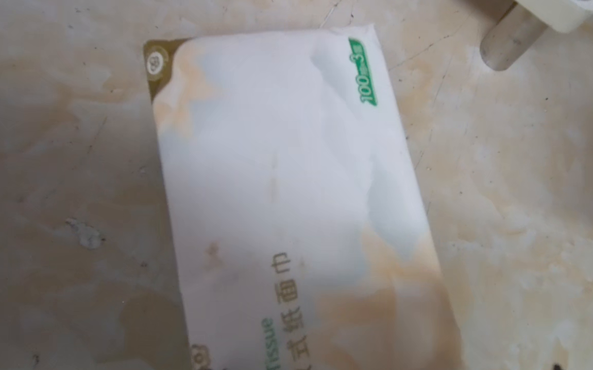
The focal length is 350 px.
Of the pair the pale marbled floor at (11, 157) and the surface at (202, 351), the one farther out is the pale marbled floor at (11, 157).
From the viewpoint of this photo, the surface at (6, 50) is 0.187m away.
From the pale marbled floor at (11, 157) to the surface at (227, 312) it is 0.124m.
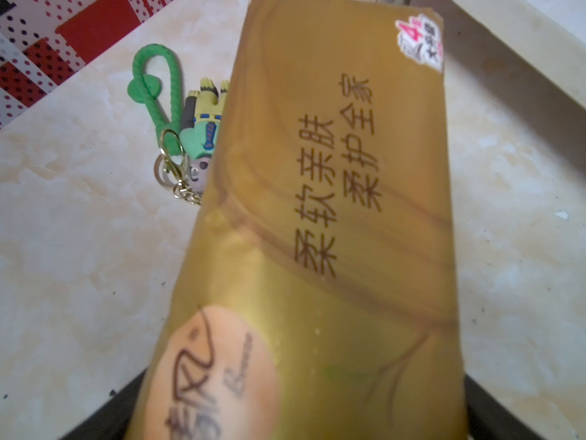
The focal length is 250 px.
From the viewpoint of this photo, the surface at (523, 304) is 0.126m away.
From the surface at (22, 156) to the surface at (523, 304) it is 0.312m.
